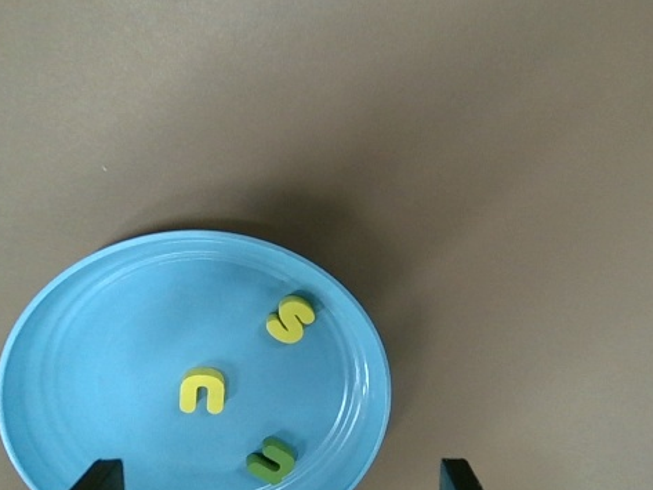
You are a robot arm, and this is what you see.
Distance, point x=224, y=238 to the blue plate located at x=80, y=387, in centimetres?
11.7
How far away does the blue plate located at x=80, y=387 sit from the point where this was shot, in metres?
0.273
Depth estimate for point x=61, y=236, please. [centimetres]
25.6
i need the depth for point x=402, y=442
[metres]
0.323
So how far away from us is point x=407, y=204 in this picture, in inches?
10.9
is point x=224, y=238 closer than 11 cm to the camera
no
